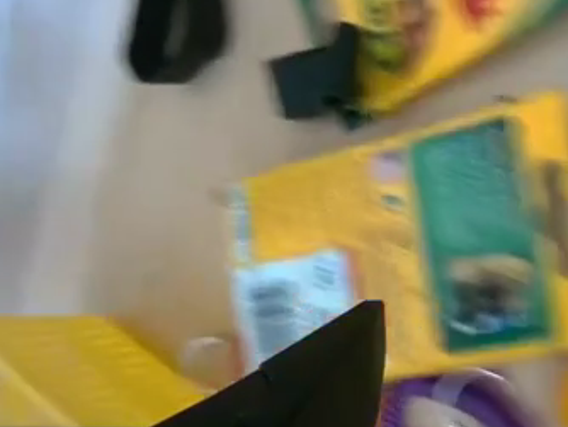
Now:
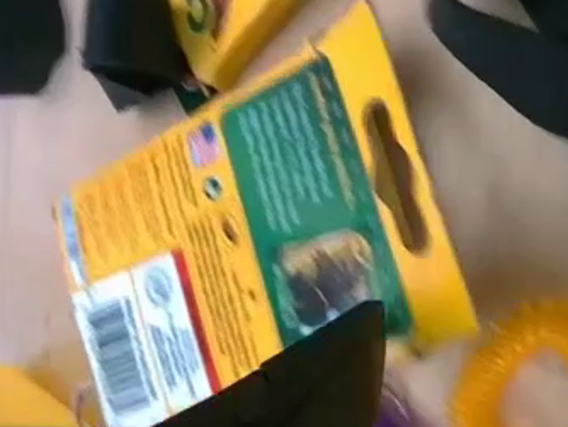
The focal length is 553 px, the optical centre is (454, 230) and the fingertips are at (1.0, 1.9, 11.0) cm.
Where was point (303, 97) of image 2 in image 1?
[489, 146]
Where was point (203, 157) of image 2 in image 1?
[387, 176]
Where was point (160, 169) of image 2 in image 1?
[342, 179]
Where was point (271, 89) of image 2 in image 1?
[458, 134]
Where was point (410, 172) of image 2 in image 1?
out of view
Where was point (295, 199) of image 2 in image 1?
[468, 224]
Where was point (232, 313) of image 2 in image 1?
[396, 306]
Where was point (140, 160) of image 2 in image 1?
[322, 168]
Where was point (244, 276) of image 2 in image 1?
[411, 277]
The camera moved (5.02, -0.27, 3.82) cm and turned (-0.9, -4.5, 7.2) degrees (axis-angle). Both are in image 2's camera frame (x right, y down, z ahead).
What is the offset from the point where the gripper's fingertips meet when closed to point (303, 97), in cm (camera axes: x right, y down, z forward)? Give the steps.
Same point in image 1: (489, 146)
Lens distortion: small
Without the rotation = (489, 146) rotated by (0.9, 4.5, -7.2) degrees = (521, 130)
Parallax in x = 521 - 303 = 218 px
Pixels from centre = 521 - 454 = 67 px
Depth = (focal length · move right - pixels from centre · move ahead) / parallax = (553 · 5.02 - 67 · 3.82) / 218 = (2776.06 - 255.94) / 218 = 2520.12 / 218 = 11.6 cm
Right of the camera = (x - centre x) · depth / focal length = (303 - 454) · 11.6 / 553 = -3.2 cm
Down from the camera = (y - centre y) · depth / focal length = (97 - 230) · 11.6 / 553 = -2.8 cm
Offset = (right, down, depth) - fingertips = (-3.2, -2.8, 11.6) - (1.0, 1.9, 11.0) = (-4.2, -4.7, 0.6) cm
Between the fingers? no
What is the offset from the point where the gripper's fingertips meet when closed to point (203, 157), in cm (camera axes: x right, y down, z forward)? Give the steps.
Same point in image 1: (387, 176)
Lens distortion: small
Without the rotation = (387, 176) rotated by (0.9, 4.5, -7.2) degrees = (424, 174)
Parallax in x = 424 - 203 = 221 px
Pixels from centre = 424 - 454 = -30 px
Depth = (focal length · move right - pixels from centre · move ahead) / parallax = (553 · 5.02 - (-30) · 3.82) / 221 = (2776.06 - (-114.6)) / 221 = 2890.66 / 221 = 13.1 cm
Right of the camera = (x - centre x) · depth / focal length = (203 - 454) · 13.1 / 553 = -5.9 cm
Down from the camera = (y - centre y) · depth / focal length = (157 - 230) · 13.1 / 553 = -1.7 cm
Offset = (right, down, depth) - fingertips = (-5.9, -1.7, 13.1) - (1.0, 1.9, 11.0) = (-6.9, -3.6, 2.1) cm
Between the fingers? no
